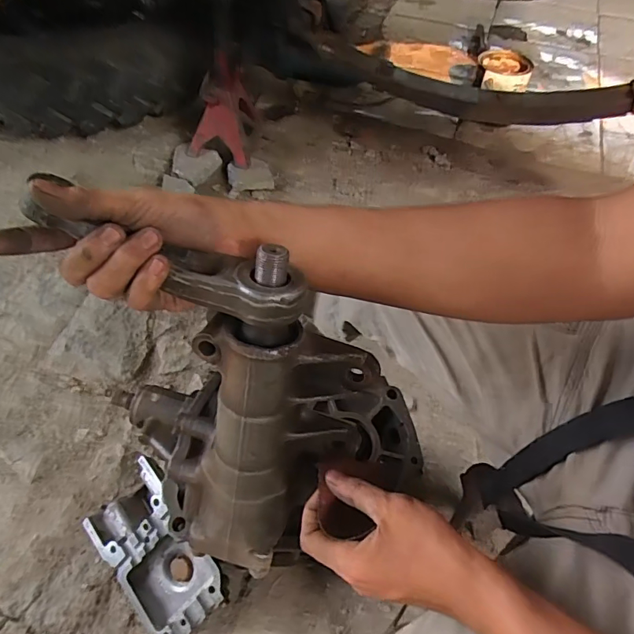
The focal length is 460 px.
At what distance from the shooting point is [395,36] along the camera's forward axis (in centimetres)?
168.6

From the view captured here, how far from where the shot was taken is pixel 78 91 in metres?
1.069

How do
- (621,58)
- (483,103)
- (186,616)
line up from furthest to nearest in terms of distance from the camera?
(621,58) > (483,103) > (186,616)

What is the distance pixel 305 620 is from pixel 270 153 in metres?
0.999

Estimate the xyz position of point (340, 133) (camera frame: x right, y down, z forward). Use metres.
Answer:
(0.064, -0.499, 1.250)

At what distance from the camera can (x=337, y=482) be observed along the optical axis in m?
0.338

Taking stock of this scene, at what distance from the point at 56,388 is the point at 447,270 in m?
0.776

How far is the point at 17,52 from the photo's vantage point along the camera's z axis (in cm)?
98.0

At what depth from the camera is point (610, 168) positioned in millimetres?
1261

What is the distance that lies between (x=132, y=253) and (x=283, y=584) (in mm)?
556

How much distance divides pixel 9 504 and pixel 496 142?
1.398 metres

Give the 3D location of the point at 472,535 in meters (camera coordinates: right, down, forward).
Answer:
(0.235, 0.329, 0.691)

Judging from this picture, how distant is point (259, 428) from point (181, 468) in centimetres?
11.9

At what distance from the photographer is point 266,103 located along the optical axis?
1.324 m

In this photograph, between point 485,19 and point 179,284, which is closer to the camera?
point 179,284

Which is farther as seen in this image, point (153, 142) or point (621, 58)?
point (621, 58)

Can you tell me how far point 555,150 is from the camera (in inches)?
51.36

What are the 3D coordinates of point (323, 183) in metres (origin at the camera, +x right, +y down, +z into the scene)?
(0.017, -0.334, 1.150)

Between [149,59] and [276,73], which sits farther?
[276,73]

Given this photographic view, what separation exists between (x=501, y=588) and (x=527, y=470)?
0.511 feet

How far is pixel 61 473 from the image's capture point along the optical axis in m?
0.728

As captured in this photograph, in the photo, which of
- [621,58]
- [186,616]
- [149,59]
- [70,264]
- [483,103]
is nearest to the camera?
[70,264]

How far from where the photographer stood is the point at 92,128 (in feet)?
3.752
